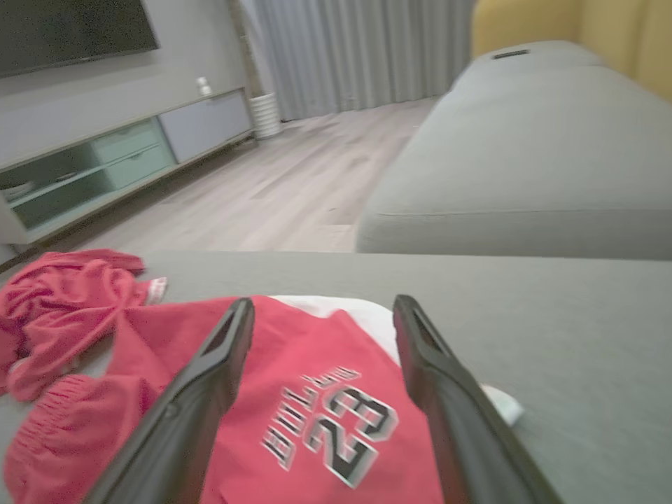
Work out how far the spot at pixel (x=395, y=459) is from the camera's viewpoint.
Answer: 0.4 ft
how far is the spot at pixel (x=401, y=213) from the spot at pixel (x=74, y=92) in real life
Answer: 8.0 ft
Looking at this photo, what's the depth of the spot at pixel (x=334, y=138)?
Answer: 9.0 ft
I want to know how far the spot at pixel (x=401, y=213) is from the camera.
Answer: 1.8 ft
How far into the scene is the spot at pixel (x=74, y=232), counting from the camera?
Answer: 6.8 ft
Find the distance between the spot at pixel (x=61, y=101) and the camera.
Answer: 6.6 ft
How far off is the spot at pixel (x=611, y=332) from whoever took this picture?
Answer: 0.7 ft
